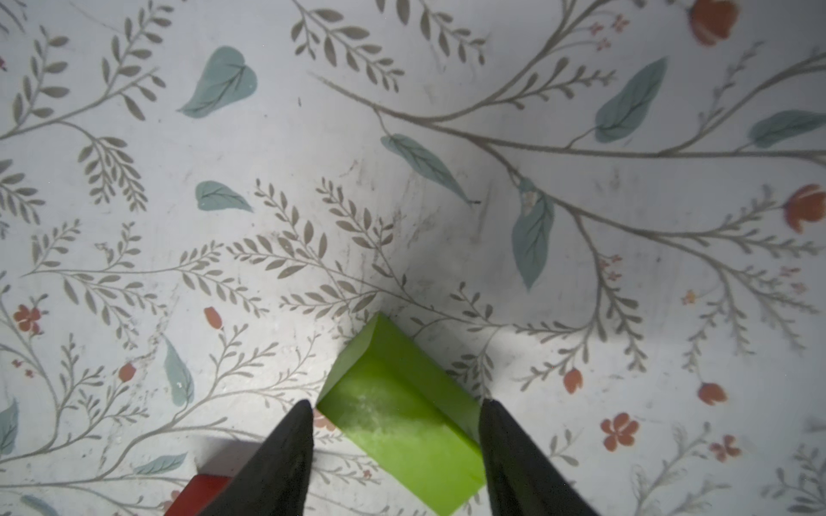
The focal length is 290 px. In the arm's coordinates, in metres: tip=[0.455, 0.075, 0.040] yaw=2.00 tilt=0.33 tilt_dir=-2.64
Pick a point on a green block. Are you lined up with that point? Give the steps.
Green block: at (402, 419)
Where the gripper would land: (402, 418)
Offset right in the image ≈ 0.000 m
Offset up in the image ≈ 0.002 m
Image right, in the arm's axes = (cos(yaw), sin(yaw)) = (cos(2.00), sin(2.00)) = (-0.416, 0.909)
Image up, in the arm's axes = (-sin(yaw), cos(yaw)) = (-0.909, -0.416)
Move = offset right * image right + offset up * image up = 0.000 * (-0.416, 0.909) + 0.002 * (-0.909, -0.416) = (-0.002, -0.001) m
Target = tip + move = (0.455, 0.075) + (-0.002, -0.001) = (0.453, 0.074) m
Distance to move = sqrt((-0.002)^2 + (-0.001)^2) = 0.002 m
Lined up (within 0.02 m)? 0.002 < 0.02, so yes
